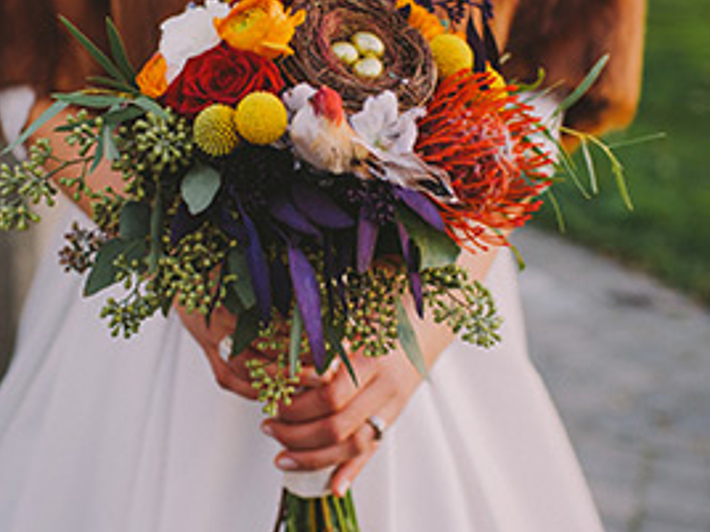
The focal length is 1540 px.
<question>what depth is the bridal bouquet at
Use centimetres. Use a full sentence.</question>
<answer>Seen from the camera, the bridal bouquet lies at a depth of 96.3 centimetres.</answer>
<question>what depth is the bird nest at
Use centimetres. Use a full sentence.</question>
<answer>Seen from the camera, the bird nest lies at a depth of 98.8 centimetres.</answer>
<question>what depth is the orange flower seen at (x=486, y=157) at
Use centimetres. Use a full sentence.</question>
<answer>Seen from the camera, the orange flower seen at (x=486, y=157) lies at a depth of 97.3 centimetres.</answer>
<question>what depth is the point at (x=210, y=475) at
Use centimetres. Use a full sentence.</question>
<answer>Seen from the camera, the point at (x=210, y=475) lies at a depth of 117.7 centimetres.</answer>
